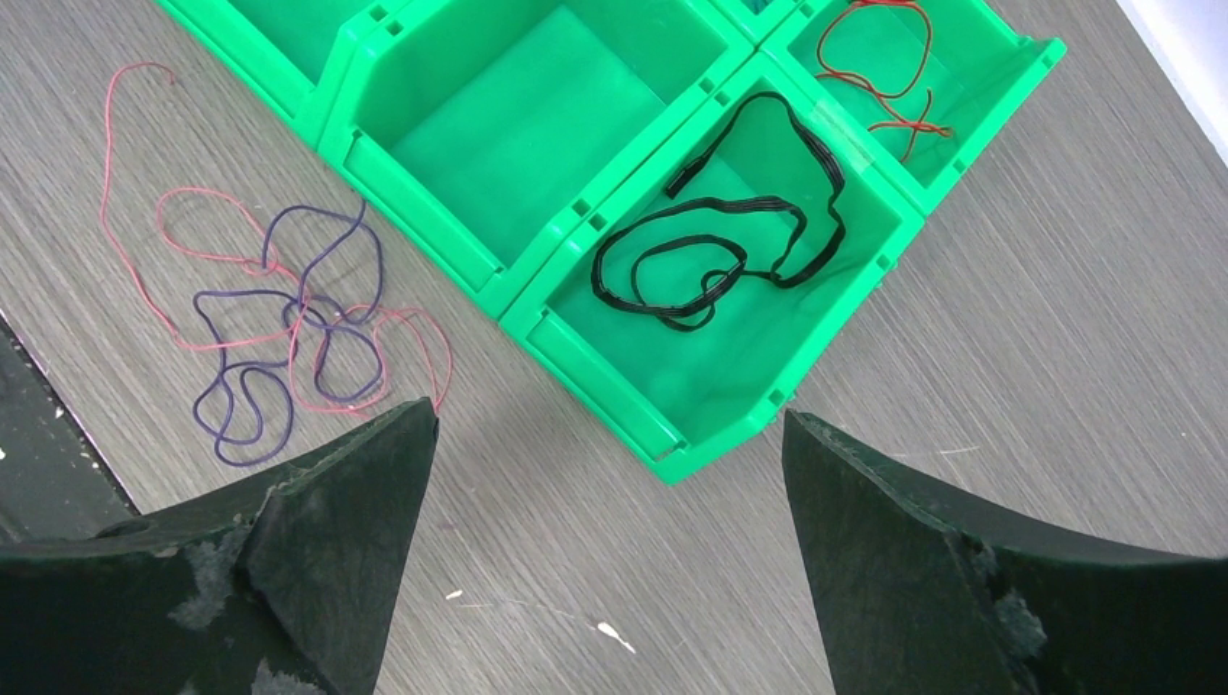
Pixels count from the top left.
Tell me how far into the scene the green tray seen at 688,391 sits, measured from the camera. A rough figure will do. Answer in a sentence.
That's 14 inches.

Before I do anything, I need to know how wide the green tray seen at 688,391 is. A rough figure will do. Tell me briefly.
5 inches, roughly.

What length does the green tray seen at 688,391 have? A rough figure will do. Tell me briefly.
around 7 inches

